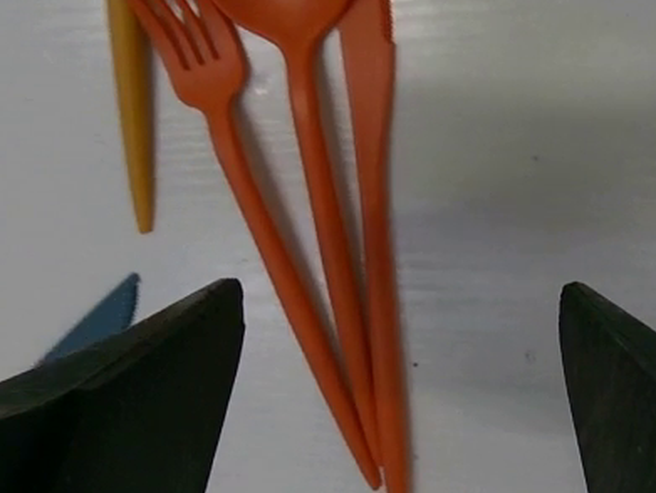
How far away from the viewer does point x=244, y=364 sit in millimeters?
The camera is 218 millimeters from point x=244, y=364.
When you look at this photo, can you tell me which of the two, point x=619, y=66 or point x=467, y=292, is positioned farther away from the camera that took it?
Point x=467, y=292 lies farther out.
Find the distance between point x=525, y=275 and point x=31, y=86. (Unit: millimeters)
About 154 millimeters.
